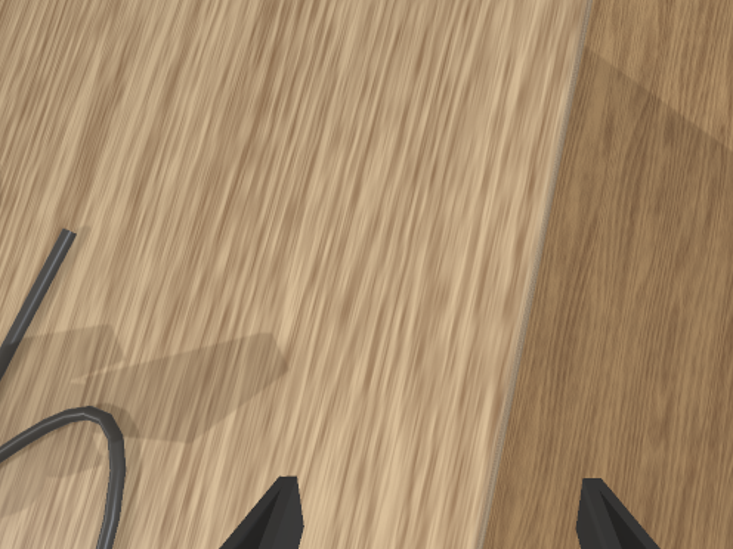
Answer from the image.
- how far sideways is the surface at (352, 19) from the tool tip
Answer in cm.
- left by 5 cm
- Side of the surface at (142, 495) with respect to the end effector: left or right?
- left
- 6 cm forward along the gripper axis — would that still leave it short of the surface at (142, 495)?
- yes
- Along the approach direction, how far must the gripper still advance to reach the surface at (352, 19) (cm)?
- roughly 24 cm
